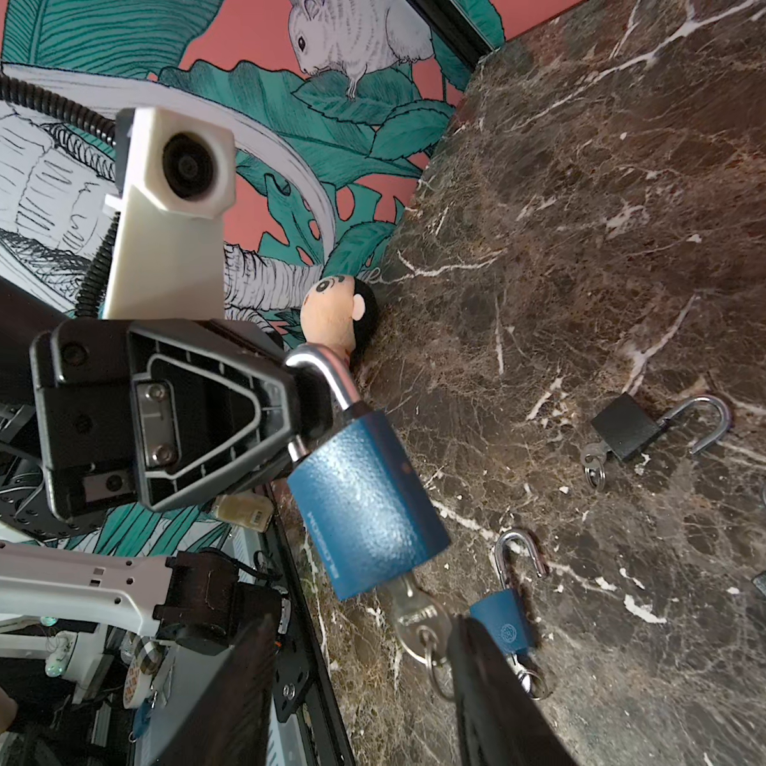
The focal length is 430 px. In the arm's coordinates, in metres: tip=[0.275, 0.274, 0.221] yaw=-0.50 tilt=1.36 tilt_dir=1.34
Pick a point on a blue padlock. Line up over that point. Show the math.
Blue padlock: pixel (375, 528)
Spot straight below the gripper: (721, 730)
Error right in the picture ≈ 0.015 m, after correcting for the viewing angle (in raw pixels, the point is left of the landing spot)
Error up in the picture ≈ 0.018 m
Picture right, in the arm's axes = (cos(yaw), sin(yaw)) = (cos(-0.50), sin(-0.50)) = (0.878, -0.479)
Picture up, in the arm's axes = (-sin(yaw), cos(yaw)) = (0.479, 0.878)
Move = error right × picture right + error up × picture up = 0.015 × (0.878, -0.479) + 0.018 × (0.479, 0.878) = (0.022, 0.009) m
Goal = tip + move = (0.275, 0.274) + (0.022, 0.009) = (0.297, 0.283) m
Length of the move = √(0.022² + 0.009²) = 0.024 m
Lined up to begin with (within 0.02 m)? 0.024 ≥ 0.02, so no
